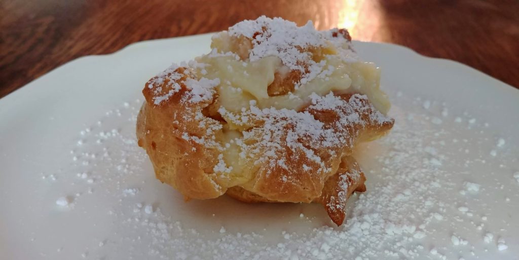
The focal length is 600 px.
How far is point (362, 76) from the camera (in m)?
0.205
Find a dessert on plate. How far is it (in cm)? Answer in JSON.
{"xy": [265, 116], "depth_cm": 19.0}
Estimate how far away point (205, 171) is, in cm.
18.4
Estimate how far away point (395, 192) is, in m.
0.202
